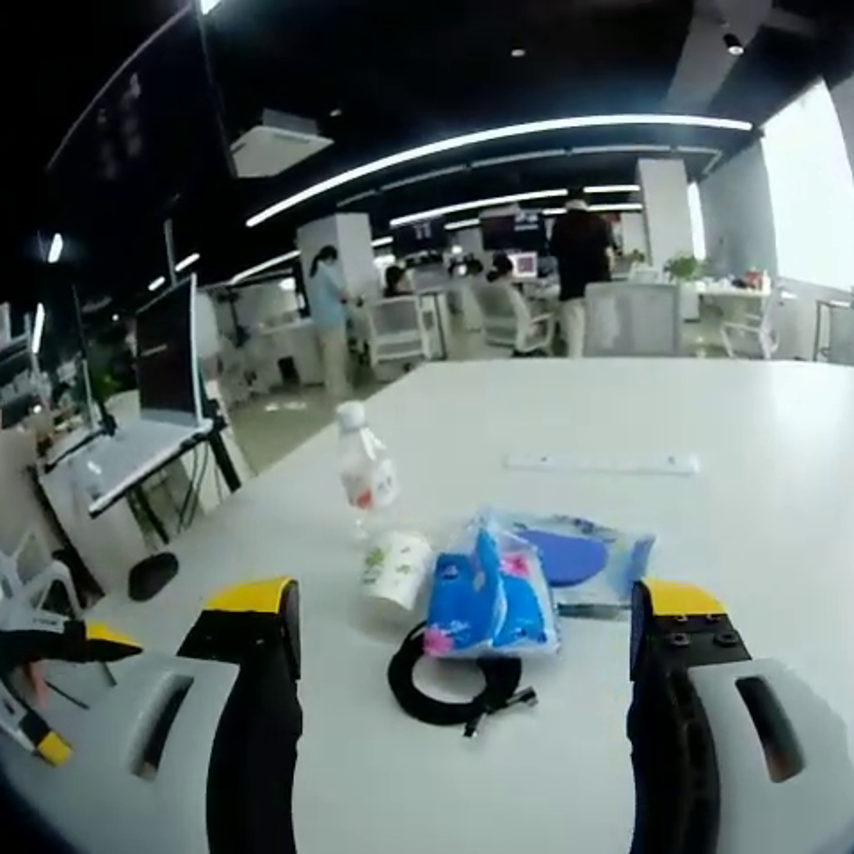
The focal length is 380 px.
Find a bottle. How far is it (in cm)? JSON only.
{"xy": [370, 484], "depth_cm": 39.4}
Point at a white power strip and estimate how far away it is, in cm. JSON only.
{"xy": [604, 463], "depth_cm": 53.2}
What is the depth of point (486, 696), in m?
0.226
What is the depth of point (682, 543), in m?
0.348
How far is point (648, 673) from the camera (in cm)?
6.4
